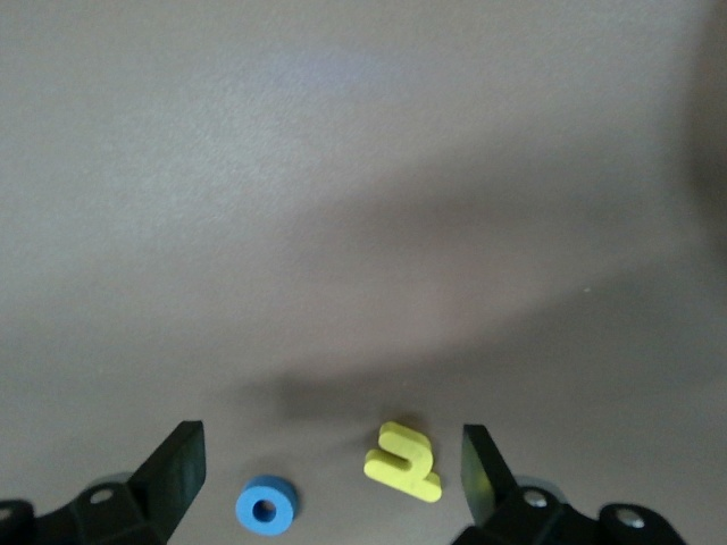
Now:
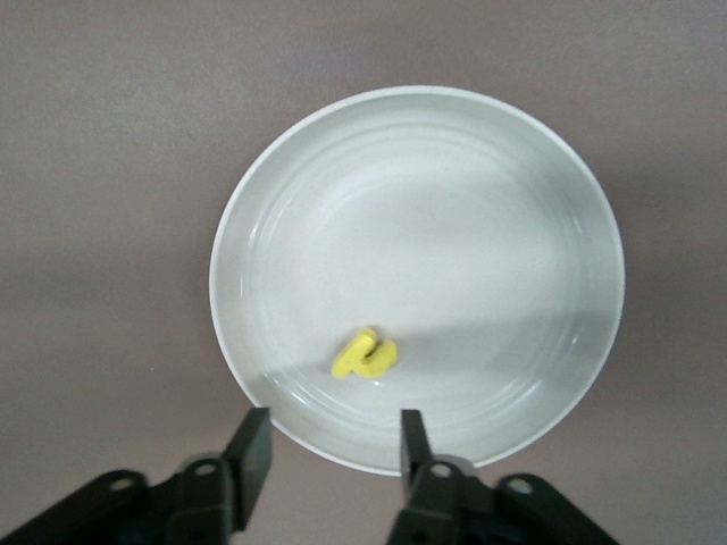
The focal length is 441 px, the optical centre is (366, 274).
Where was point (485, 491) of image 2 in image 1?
on the gripper
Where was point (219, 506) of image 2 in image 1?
on the gripper
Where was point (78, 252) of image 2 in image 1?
[473, 111]
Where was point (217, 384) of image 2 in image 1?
[699, 293]
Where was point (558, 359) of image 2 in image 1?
out of view
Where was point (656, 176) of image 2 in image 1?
out of view
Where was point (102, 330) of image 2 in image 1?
[508, 240]
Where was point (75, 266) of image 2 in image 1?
[467, 136]
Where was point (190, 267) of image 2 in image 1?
[663, 94]
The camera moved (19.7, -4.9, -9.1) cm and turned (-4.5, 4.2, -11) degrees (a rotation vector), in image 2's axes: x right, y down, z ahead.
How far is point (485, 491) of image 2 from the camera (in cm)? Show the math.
In image 1: it moves with the camera, so can't triangulate
Estimated depth ≈ 11.6 cm
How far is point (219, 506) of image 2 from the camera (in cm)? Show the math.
In image 1: it moves with the camera, so can't triangulate
Estimated depth ≈ 9.3 cm
